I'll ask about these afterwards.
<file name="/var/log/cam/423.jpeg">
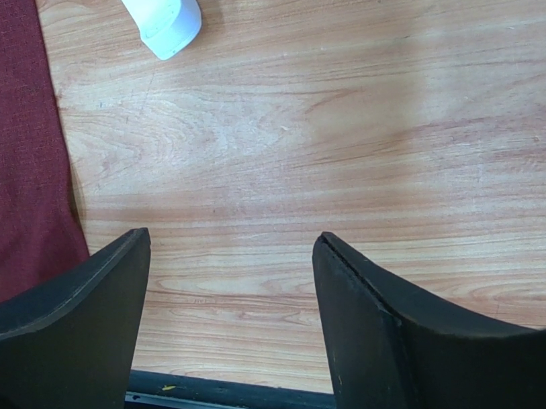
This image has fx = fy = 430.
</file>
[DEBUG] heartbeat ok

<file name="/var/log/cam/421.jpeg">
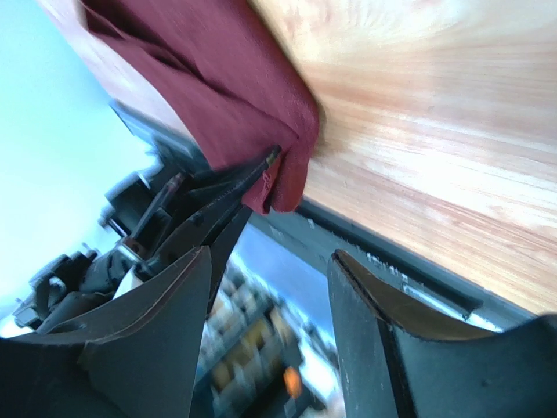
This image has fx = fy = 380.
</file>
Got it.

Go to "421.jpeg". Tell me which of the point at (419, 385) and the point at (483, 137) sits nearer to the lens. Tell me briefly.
the point at (419, 385)
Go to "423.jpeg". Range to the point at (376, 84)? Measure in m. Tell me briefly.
Somewhere near 0.217 meters.
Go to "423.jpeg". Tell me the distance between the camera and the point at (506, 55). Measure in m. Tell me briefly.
0.201 meters, roughly.
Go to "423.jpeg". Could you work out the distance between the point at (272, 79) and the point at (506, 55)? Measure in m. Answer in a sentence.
It comes to 0.108 meters.
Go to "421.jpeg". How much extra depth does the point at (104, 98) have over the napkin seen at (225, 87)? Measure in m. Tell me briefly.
0.460 meters, approximately.
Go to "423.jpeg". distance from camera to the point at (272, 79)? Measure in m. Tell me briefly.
0.229 meters.
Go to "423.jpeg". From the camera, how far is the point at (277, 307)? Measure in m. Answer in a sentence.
I'd estimate 0.274 meters.
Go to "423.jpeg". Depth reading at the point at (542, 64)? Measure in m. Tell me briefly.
Maybe 0.198 meters.
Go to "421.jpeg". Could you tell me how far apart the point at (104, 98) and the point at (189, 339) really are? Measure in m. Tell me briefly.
Roughly 0.730 meters.
